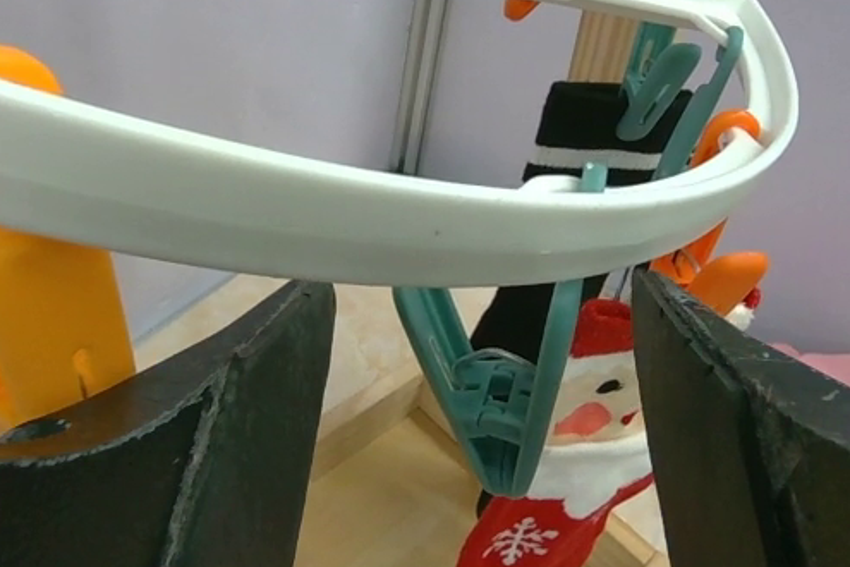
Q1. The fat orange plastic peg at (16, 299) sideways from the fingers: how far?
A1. 0.053 m left

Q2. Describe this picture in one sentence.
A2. Two dark gripper fingers reach toward a white plastic hanger with teal and orange clothes pegs, with socks hanging near a wooden frame behind it.

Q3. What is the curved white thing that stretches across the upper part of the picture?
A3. It's the plastic rim of a hanger that holds clothes pegs.

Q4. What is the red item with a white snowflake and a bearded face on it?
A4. It's a Christmas sock with a Santa design.

